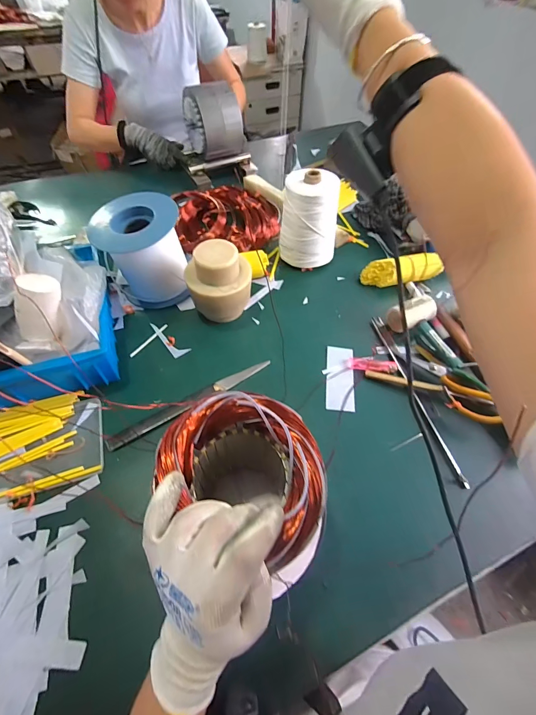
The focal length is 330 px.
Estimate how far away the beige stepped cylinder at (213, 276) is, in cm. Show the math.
Endpoints: (218, 239), (218, 323)
True size ≈ 14.4 cm
Apparent size = 323 − 239 = 84 px
Distance = focal length × true size ÷ apparent size = 330 × 14.4 ÷ 84 = 56.6 cm
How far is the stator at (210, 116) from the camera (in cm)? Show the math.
Endpoints: (205, 83), (221, 158)
True size ≈ 19.8 cm
Apparent size = √((221 − 205)² + (158 − 83)²) = 77 px
Distance = focal length × true size ÷ apparent size = 330 × 19.8 ÷ 77 = 84.9 cm
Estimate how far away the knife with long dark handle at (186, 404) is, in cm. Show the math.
Endpoints: (106, 447), (267, 361)
True size ≈ 28.1 cm
Apparent size = √((267 − 106)² + (447 − 361)²) = 183 px
Distance = focal length × true size ÷ apparent size = 330 × 28.1 ÷ 183 = 50.7 cm
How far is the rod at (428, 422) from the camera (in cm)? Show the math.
Endpoints: (376, 317), (469, 487)
True size ≈ 31.2 cm
Apparent size = √((469 − 376)² + (487 − 317)²) = 194 px
Distance = focal length × true size ÷ apparent size = 330 × 31.2 ÷ 194 = 53.1 cm
